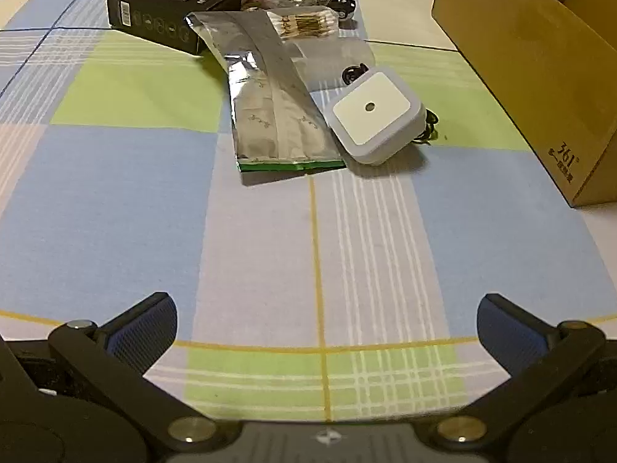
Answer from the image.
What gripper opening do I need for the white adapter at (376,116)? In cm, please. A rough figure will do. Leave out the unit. 7
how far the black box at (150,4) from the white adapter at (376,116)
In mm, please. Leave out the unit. 253
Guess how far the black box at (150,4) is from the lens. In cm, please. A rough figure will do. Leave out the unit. 40
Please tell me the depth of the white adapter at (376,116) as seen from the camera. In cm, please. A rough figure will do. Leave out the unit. 34
